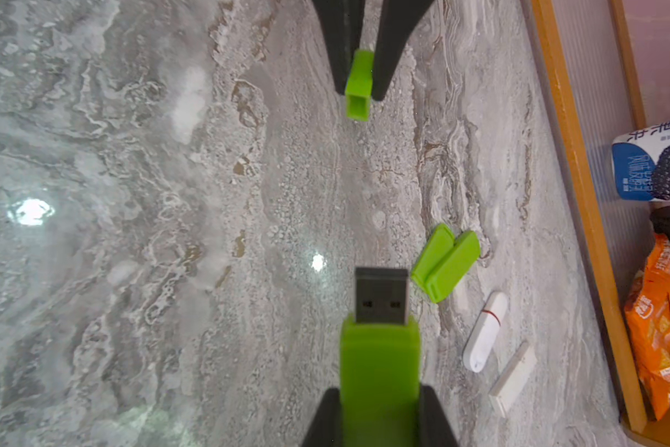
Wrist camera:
Question: Mirror the photo across its vertical centre line. From the orange packet seen at column 658, row 331, which way is the bare black plug now, left or right?
Answer: right

Question: By the rule that equal-sized things look smaller with distance, which of two equal-sized objects at these positions would seem smallest, the orange packet seen at column 658, row 331 or the bare black plug?
Answer: the orange packet

Question: Which side of the frame, right or left, would you cut away to lose the orange packet seen at column 658, row 331 while keeping the bare black plug?
Answer: right

Question: With a depth crop keeping only points farther than some threshold, which of the bare black plug or the white drive could be kept while the other is removed?
Answer: the white drive

Question: If someone looks at a mirrored copy of this photo, which side, right or left, should they search for the white drive?
Answer: left

